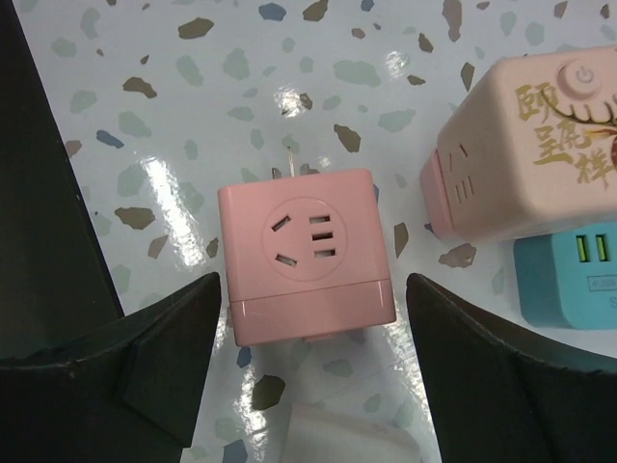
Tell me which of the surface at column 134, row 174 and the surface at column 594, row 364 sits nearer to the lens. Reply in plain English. That would be the surface at column 594, row 364.
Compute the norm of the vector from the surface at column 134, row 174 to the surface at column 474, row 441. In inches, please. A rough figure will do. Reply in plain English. Just about 8 inches.
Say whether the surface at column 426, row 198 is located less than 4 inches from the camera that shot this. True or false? false
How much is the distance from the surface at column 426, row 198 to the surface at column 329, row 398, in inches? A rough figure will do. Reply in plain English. Around 4 inches.
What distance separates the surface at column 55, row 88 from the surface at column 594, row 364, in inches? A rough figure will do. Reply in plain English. Best guess: 10 inches.
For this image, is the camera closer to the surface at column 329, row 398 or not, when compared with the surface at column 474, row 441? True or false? false
